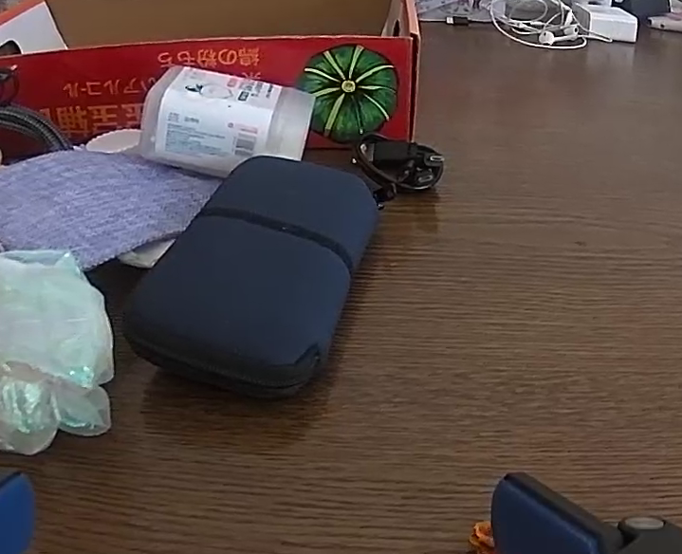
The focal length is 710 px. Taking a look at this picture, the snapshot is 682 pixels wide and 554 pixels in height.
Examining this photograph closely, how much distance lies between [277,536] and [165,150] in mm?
216

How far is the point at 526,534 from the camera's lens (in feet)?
0.38

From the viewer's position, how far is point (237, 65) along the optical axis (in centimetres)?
38.2

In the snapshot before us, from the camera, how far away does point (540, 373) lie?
25.2 centimetres

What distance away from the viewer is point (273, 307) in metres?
0.24

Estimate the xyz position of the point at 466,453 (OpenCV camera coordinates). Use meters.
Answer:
(0.041, 0.056, 0.220)

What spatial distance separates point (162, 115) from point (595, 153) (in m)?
0.26

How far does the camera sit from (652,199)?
370 millimetres

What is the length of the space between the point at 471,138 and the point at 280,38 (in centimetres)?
13.6

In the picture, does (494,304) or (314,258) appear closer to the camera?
(314,258)

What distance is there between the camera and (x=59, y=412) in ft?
0.67

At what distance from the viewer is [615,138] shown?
0.44 meters

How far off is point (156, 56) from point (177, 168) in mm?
74

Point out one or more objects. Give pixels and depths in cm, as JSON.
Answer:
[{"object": "navy case", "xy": [254, 271], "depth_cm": 25.3}]

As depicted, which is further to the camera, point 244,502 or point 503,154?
point 503,154

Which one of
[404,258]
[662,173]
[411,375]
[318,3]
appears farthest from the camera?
[318,3]

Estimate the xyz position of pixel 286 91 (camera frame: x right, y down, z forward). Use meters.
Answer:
(-0.028, -0.100, 0.372)

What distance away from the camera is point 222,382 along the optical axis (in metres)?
0.23
